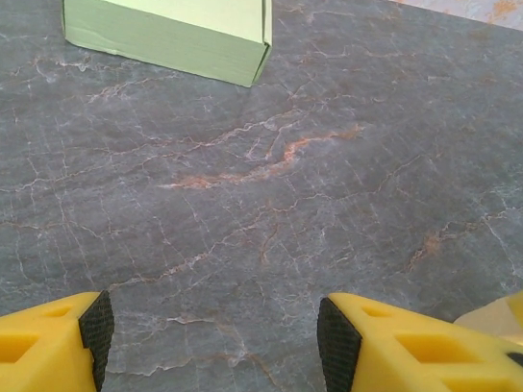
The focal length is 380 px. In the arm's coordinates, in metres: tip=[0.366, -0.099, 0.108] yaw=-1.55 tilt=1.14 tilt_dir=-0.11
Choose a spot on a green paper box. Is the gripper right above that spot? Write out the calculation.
Green paper box: at (141, 2)
Where the gripper would land: (157, 380)
Gap right in the picture ~ -0.039 m
Gap up in the picture ~ 0.229 m
Picture right, in the arm's axes = (cos(yaw), sin(yaw)) = (cos(-1.55), sin(-1.55)) = (0.021, -1.000)
Picture up, in the arm's axes = (-sin(yaw), cos(yaw)) = (1.000, 0.021)
Move = gap right * picture right + gap up * picture up = -0.039 * (0.021, -1.000) + 0.229 * (1.000, 0.021) = (0.228, 0.044) m
Target = tip + move = (0.366, -0.099) + (0.228, 0.044) = (0.594, -0.055) m
Distance to move = sqrt(0.228**2 + 0.044**2) = 0.232 m
Lined up (within 0.02 m)? 0.232 >= 0.02, so no
